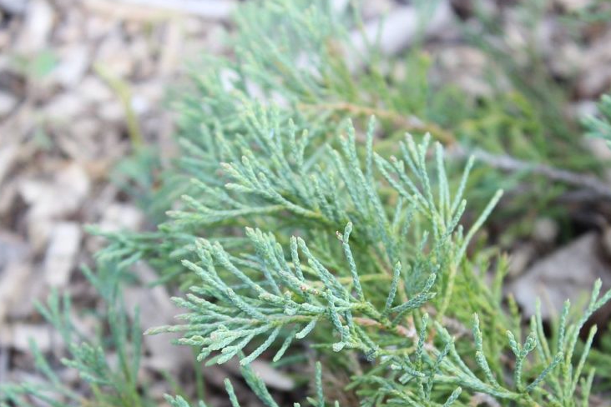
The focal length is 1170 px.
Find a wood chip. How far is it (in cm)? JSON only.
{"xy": [564, 277], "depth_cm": 49.2}
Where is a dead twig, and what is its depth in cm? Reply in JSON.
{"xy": [556, 175], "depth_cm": 47.1}
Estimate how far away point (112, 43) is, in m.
0.568
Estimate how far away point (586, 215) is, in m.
0.512
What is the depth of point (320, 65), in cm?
42.8
